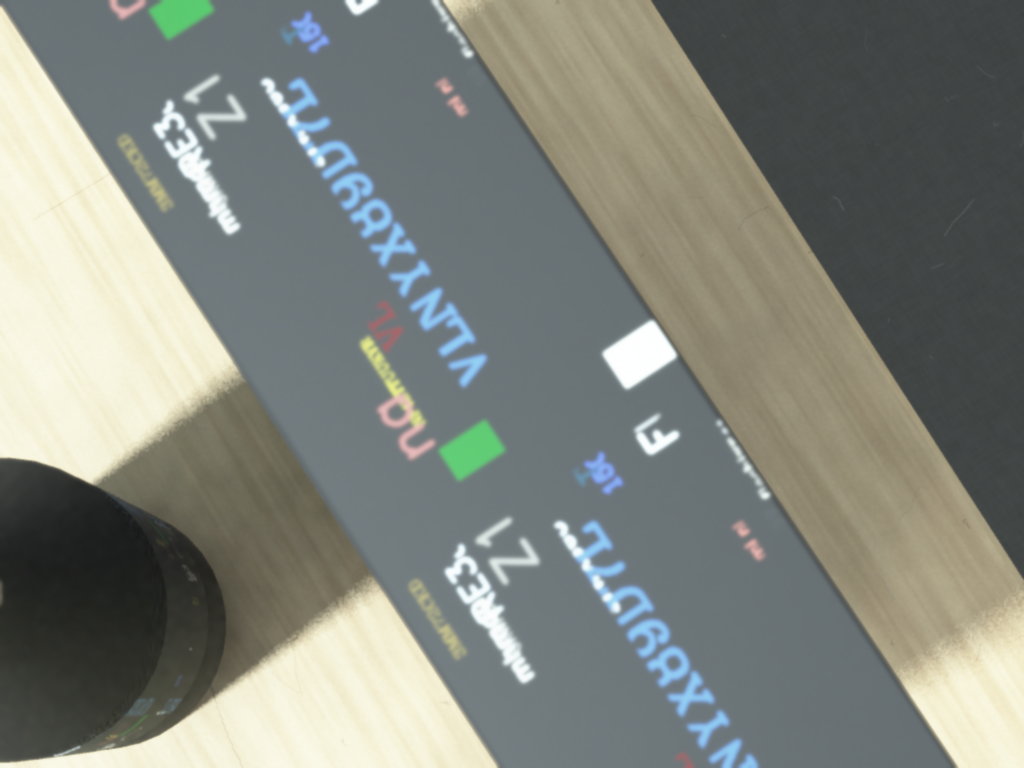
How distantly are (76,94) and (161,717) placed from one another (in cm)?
25.5

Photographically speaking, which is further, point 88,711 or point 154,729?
point 154,729

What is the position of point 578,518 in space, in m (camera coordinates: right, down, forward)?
(0.009, 0.019, 0.378)

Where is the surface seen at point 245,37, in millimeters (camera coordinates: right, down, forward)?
(-39, -50, 387)

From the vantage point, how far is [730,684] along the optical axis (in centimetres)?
37.6

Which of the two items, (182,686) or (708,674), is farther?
(182,686)

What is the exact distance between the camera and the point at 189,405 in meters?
0.668

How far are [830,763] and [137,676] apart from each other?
19.3 centimetres

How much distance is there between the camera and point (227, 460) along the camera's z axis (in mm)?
666

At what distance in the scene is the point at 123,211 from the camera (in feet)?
2.209

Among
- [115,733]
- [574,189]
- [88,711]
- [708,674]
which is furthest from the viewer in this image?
[574,189]

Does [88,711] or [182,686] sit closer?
[88,711]

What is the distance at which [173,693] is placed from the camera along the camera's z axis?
1.953ft

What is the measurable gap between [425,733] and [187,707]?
5.9cm

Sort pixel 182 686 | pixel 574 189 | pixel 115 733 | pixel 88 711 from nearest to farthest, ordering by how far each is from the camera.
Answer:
pixel 88 711, pixel 115 733, pixel 182 686, pixel 574 189

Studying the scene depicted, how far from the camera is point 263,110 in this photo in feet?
1.264

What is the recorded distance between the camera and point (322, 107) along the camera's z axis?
0.385m

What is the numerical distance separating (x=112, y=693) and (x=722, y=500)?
181mm

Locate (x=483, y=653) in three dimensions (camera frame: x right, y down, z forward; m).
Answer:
(-0.004, 0.038, 0.376)

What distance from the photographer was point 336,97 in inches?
15.18

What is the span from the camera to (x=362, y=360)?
381 millimetres

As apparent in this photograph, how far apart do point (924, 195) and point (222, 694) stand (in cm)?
92.9
